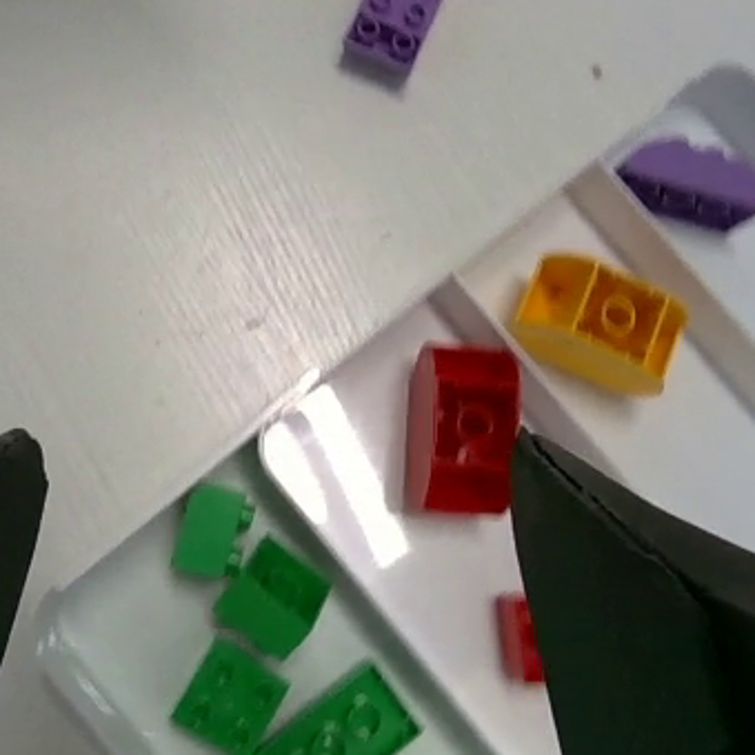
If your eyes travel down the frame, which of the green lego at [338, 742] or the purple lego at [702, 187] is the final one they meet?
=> the green lego
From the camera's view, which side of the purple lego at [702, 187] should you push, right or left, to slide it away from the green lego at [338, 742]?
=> left
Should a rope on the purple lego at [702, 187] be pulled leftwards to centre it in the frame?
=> yes
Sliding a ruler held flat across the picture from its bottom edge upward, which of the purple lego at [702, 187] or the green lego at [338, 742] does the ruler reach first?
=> the green lego
